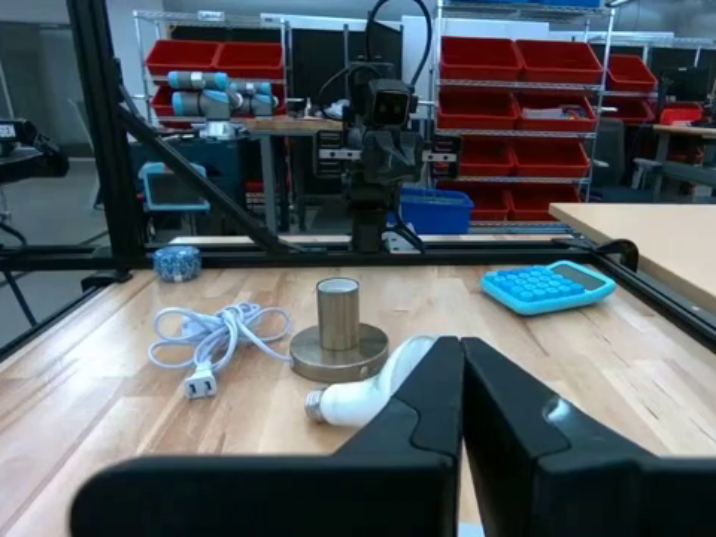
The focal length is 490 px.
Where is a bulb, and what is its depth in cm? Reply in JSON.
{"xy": [346, 403], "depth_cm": 35.2}
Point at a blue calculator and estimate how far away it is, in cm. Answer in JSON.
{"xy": [539, 290], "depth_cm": 59.0}
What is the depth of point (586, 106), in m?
3.200
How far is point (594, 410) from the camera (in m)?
0.403
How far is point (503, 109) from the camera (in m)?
3.083
